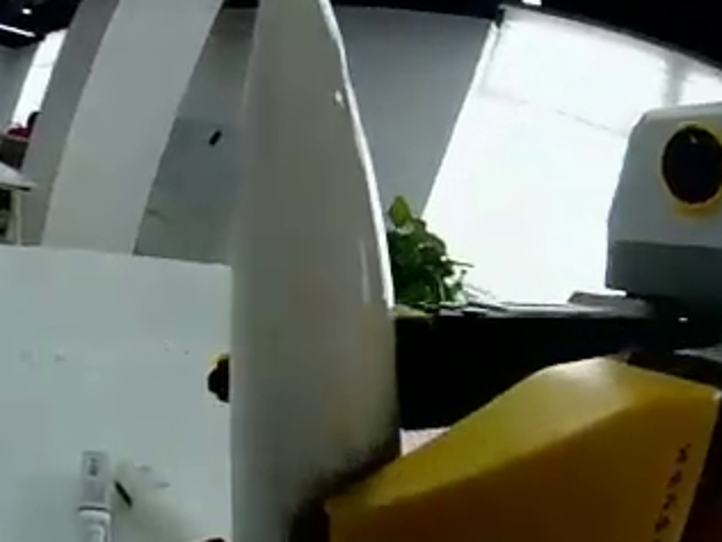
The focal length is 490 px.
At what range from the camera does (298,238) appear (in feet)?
0.196

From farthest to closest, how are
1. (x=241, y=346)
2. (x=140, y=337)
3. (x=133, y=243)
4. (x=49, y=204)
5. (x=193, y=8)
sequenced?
(x=133, y=243) > (x=193, y=8) > (x=49, y=204) > (x=140, y=337) > (x=241, y=346)

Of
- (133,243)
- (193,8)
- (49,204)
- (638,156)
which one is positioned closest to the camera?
(638,156)

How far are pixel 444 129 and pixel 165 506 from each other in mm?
2660

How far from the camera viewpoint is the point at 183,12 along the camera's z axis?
2.506m

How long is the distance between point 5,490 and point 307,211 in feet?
1.348

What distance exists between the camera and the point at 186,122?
348.4cm

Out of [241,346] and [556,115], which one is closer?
[241,346]

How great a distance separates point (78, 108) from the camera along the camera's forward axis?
7.298 ft

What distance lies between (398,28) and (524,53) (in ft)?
2.710

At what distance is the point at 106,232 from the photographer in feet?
8.795

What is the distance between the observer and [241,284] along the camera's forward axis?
62 millimetres

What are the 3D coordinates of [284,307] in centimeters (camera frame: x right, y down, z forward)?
(-0.9, 0.4, 5.9)

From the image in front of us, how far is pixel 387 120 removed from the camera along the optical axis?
9.399 feet

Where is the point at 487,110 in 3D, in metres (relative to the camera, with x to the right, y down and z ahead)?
(0.750, -0.946, 2.666)

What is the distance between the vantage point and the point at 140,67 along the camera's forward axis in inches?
96.00

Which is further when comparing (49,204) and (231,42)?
(231,42)

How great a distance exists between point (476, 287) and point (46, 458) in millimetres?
2445

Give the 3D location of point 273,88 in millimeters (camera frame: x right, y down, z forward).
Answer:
(-12, -26, 64)

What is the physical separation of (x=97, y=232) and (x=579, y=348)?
9.879 ft

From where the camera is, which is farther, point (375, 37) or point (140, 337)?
point (375, 37)

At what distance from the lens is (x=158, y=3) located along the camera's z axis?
2.339 metres

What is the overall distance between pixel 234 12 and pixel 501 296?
2972 mm
